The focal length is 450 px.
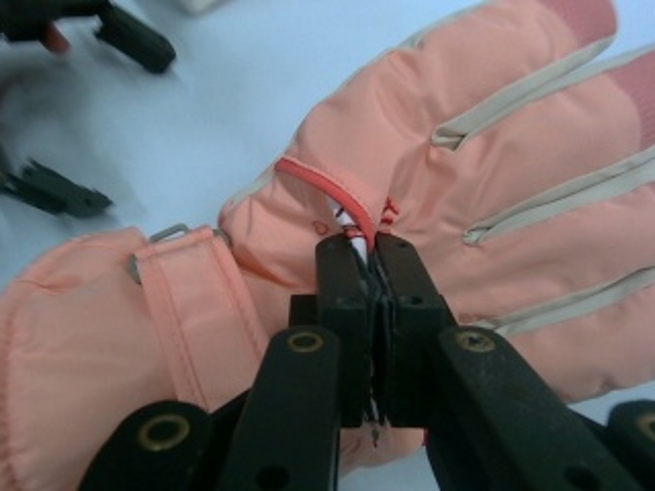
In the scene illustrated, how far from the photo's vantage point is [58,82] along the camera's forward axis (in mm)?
260

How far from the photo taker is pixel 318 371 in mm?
65

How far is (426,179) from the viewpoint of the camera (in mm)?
148

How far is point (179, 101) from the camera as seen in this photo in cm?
25.5

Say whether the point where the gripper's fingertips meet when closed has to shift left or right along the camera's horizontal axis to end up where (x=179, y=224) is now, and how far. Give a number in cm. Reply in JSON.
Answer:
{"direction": "left", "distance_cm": 8.4}

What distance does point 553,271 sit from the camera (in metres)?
0.146

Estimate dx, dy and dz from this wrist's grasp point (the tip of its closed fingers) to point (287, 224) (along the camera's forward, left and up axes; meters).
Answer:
(0.022, 0.020, 0.013)

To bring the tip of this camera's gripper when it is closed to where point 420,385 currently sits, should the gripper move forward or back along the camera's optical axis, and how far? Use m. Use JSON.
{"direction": "back", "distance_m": 0.033}

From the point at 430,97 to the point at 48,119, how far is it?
0.224m

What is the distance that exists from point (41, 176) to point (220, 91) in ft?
0.349

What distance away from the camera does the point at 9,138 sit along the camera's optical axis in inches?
9.75

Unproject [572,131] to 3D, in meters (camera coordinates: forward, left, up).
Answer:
(0.140, -0.077, 0.036)

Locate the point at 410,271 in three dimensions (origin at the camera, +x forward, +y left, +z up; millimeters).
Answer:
(92, -17, -5)

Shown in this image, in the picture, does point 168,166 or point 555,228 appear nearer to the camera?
point 555,228

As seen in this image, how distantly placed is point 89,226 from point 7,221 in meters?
0.044

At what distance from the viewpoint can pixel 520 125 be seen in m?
0.144

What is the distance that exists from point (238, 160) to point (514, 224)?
15.0 cm

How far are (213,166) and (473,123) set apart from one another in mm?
145

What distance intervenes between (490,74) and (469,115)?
0.045 ft

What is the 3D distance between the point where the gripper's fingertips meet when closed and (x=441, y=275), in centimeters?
4.3

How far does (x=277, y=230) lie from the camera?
13.3 cm

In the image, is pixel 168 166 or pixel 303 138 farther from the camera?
pixel 168 166

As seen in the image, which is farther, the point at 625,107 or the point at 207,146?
the point at 207,146

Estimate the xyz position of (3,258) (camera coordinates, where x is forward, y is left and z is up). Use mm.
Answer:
(224, 166, -7)

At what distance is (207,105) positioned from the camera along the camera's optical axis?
25.4 cm
